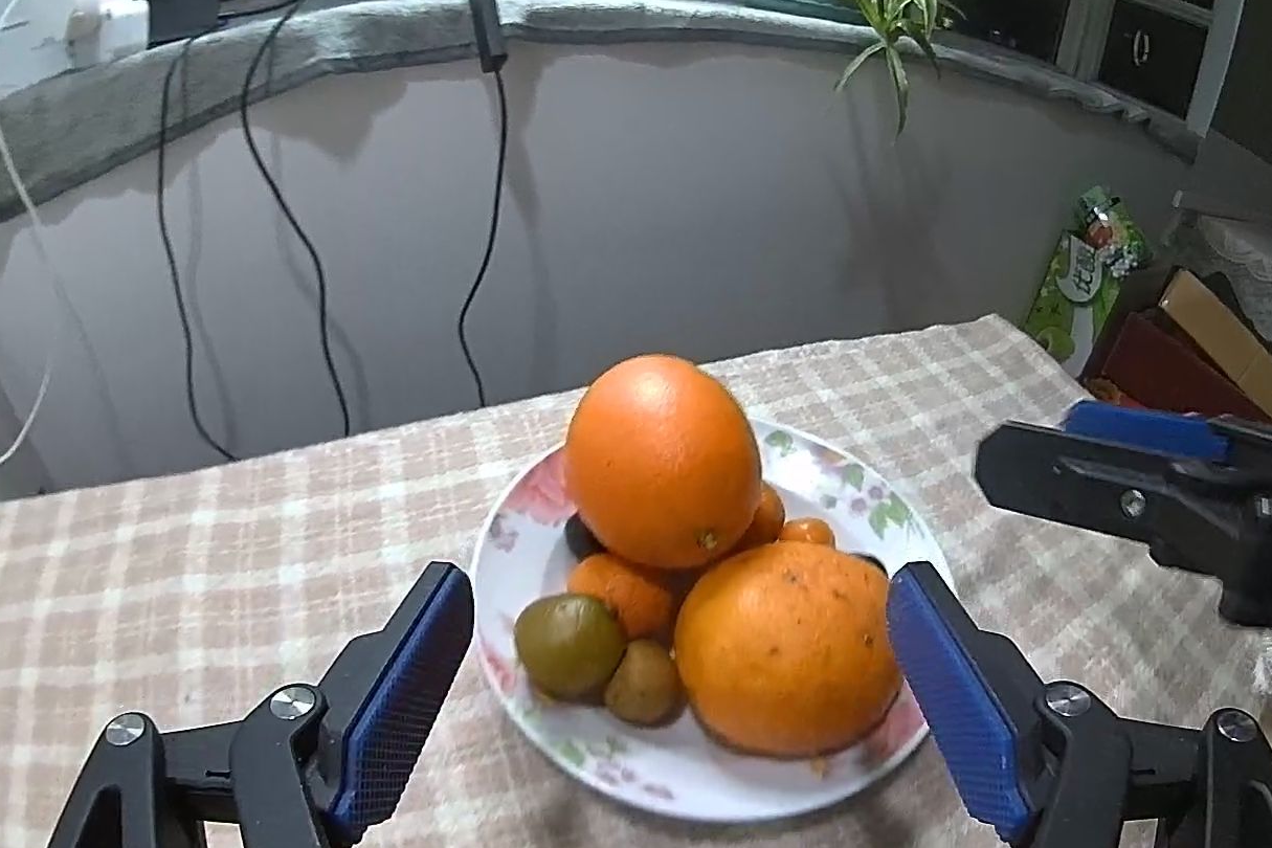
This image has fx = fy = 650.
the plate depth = 6.4 inches
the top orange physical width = 2.5 inches
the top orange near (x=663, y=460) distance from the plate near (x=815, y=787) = 4.4 inches
